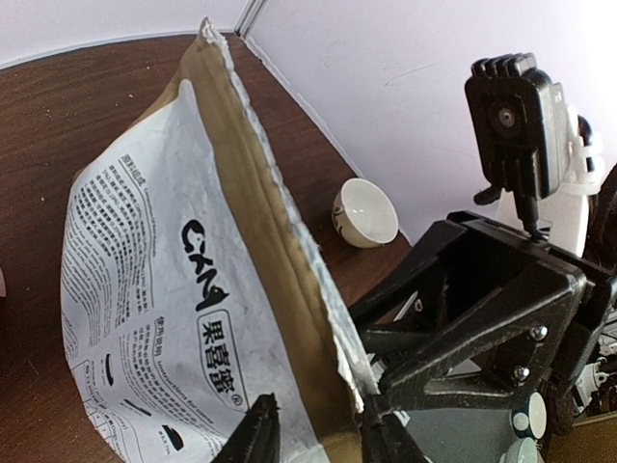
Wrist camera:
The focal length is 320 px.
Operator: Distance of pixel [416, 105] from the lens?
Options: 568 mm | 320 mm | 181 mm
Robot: 568 mm
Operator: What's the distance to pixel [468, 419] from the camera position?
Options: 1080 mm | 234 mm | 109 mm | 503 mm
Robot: 503 mm
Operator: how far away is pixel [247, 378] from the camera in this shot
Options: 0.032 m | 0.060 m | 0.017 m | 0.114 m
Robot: 0.114 m
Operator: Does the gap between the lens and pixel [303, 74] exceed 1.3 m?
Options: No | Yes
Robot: No
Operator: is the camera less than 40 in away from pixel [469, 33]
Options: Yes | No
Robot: Yes
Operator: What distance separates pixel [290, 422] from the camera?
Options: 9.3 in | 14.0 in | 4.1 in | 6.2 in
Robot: 4.1 in
